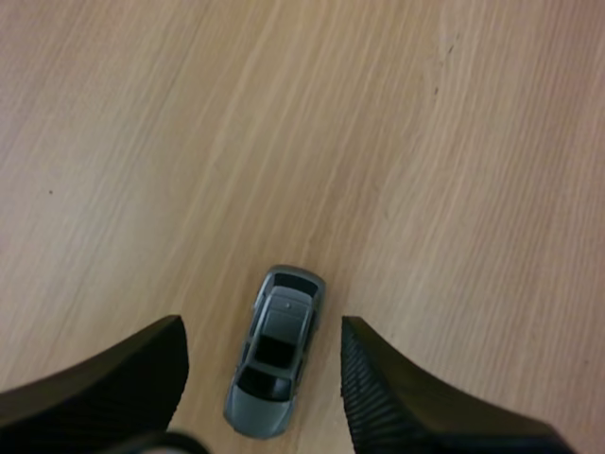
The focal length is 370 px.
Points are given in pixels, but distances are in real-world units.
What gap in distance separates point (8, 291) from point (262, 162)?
0.120 m

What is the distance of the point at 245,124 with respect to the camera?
0.167 metres

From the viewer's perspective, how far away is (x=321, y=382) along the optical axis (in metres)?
0.159

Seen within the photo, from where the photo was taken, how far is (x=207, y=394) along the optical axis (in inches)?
6.06

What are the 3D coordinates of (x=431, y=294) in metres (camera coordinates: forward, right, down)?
(0.167, 0.058, 0.029)

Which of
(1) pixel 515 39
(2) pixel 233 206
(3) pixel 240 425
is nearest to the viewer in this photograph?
(3) pixel 240 425

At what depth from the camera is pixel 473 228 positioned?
0.564 ft

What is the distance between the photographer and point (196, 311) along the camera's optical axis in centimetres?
15.7

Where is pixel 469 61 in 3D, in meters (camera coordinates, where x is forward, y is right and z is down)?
(0.181, 0.082, -0.085)

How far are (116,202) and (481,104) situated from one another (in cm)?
17.7

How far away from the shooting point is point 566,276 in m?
0.174

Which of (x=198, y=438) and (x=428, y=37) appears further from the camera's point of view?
(x=428, y=37)

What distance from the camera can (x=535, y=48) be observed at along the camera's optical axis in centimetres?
18.5

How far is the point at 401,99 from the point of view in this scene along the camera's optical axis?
6.91 inches

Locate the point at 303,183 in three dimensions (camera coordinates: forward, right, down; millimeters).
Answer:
(167, 0, -21)

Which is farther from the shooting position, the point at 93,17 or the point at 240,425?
the point at 93,17

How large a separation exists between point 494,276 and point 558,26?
0.440ft

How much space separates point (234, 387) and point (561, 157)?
0.187m

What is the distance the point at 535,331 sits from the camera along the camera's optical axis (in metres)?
0.170

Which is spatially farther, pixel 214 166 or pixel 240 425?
pixel 214 166

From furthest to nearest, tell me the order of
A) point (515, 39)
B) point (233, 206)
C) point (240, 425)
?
point (515, 39)
point (233, 206)
point (240, 425)

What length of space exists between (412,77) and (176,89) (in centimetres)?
11.2

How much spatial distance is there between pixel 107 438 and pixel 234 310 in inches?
3.14
